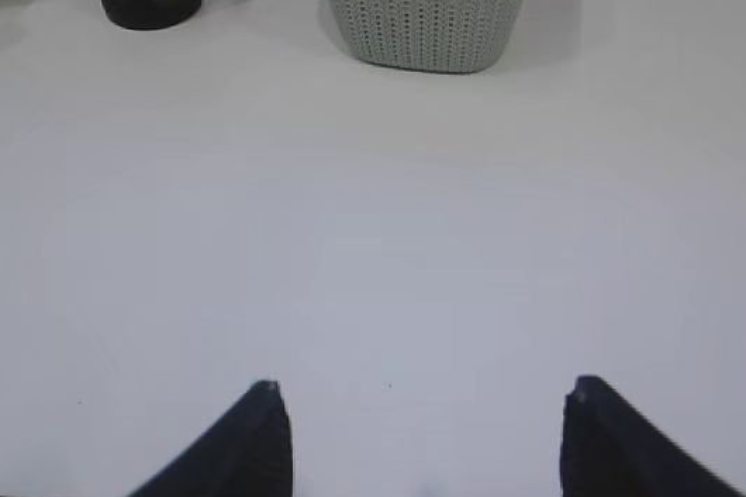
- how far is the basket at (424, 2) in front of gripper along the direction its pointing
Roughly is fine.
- approx. 40 centimeters
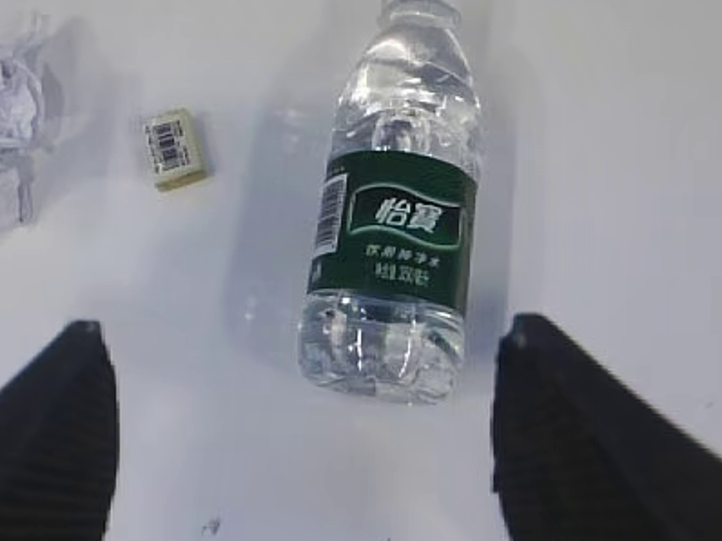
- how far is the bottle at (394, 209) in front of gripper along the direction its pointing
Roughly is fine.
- approx. 18 centimeters
